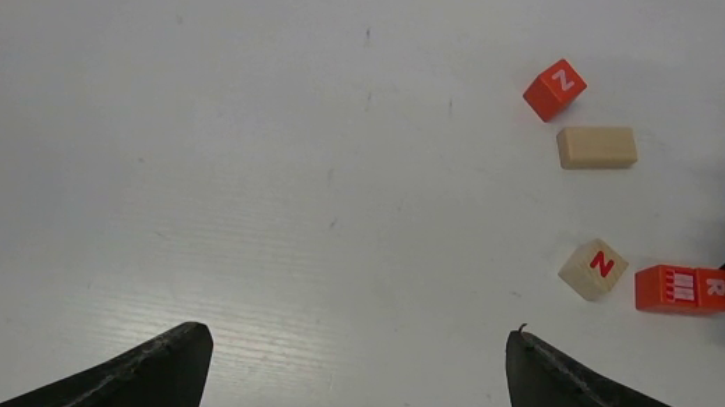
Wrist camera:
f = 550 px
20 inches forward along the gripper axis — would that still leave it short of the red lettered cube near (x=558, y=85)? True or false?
false
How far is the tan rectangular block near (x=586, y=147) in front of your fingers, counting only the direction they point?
10 inches
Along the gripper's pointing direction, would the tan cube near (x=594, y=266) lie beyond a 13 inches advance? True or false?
false
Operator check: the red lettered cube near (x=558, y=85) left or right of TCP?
right
